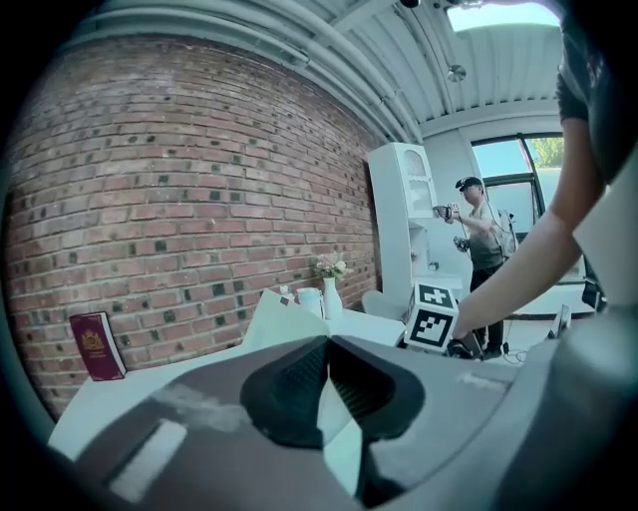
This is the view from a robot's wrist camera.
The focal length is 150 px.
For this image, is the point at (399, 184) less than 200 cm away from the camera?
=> yes
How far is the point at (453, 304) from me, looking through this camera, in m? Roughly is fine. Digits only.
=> 0.17
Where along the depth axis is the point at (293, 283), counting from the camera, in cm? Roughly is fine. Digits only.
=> 69
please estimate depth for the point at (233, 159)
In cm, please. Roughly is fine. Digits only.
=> 50
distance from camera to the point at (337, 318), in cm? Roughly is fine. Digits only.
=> 68
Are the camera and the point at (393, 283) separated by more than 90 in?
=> no
